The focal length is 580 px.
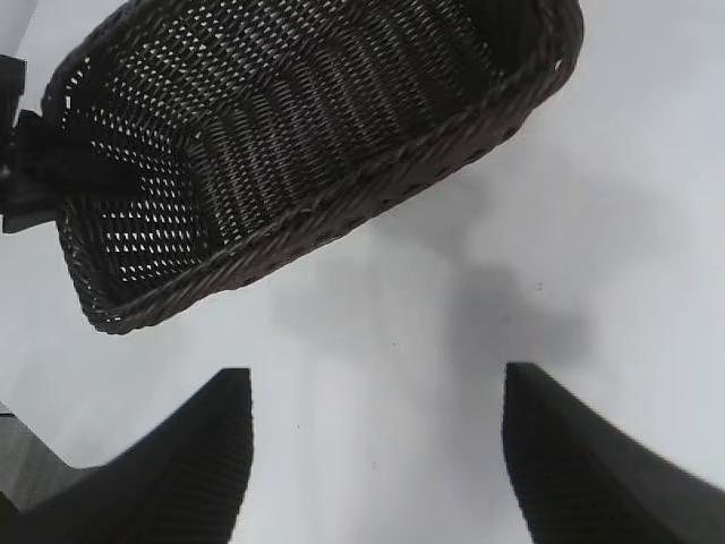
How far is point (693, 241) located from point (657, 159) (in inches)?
1.84

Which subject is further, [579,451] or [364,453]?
[364,453]

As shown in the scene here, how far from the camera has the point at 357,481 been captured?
33.6cm

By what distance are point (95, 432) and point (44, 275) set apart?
0.494 ft

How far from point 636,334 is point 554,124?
122 mm

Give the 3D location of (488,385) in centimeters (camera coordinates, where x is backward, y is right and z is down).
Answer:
(-30.9, 6.4, 6.8)

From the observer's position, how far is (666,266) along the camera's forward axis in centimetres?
27.8

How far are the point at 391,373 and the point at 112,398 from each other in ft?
0.808

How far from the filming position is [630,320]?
0.282 m

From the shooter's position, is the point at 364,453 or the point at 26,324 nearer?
the point at 364,453

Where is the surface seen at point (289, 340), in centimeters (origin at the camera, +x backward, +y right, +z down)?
(-37.3, -5.4, 5.3)

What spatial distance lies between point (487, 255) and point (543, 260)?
0.031 meters

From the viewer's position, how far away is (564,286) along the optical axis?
0.299 m

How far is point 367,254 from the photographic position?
358 millimetres

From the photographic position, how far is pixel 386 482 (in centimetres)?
32.8

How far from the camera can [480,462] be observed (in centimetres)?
30.8

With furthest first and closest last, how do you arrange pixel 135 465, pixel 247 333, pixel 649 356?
pixel 247 333 > pixel 649 356 > pixel 135 465

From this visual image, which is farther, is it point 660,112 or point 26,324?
point 26,324

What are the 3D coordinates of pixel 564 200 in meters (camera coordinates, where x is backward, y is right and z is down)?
(-0.307, 0.104, -0.033)

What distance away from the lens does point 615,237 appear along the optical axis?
0.962 feet

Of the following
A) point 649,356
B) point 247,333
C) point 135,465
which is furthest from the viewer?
point 247,333

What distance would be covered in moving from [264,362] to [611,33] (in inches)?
11.43

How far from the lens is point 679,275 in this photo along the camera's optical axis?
275mm
